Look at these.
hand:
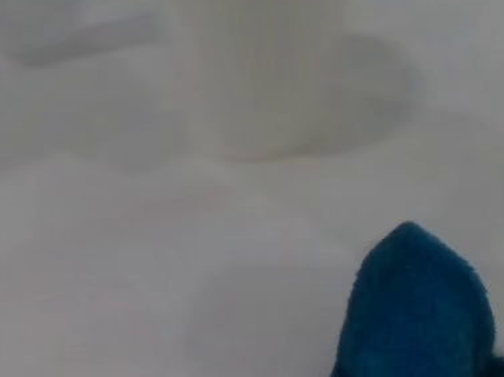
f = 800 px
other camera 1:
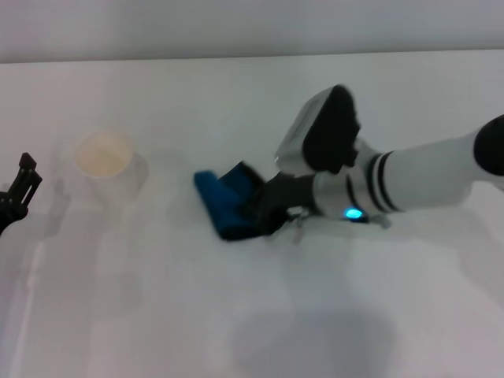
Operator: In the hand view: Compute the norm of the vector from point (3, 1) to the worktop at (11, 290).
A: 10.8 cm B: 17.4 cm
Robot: B
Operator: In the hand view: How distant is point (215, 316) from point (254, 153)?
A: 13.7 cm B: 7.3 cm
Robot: B
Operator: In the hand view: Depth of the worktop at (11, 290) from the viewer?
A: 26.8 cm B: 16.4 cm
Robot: A
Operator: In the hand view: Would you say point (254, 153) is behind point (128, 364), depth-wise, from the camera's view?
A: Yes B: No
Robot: A
